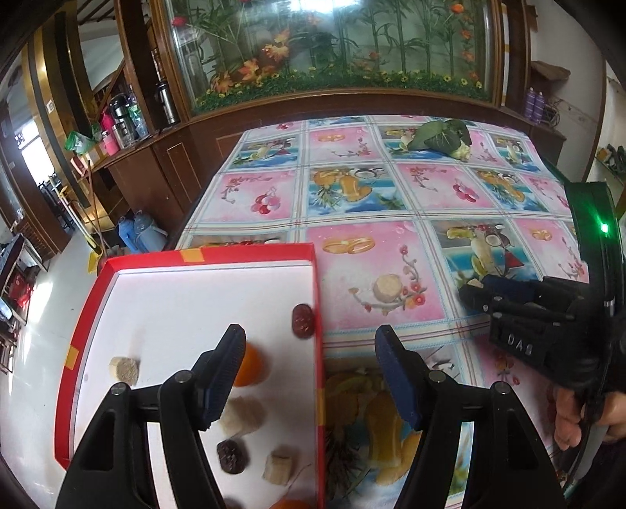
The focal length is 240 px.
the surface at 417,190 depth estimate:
0.31 m
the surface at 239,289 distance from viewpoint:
0.22 m
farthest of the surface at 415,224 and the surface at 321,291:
The surface at 415,224
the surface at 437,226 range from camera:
0.25 m
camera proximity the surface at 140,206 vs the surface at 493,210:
The surface at 493,210
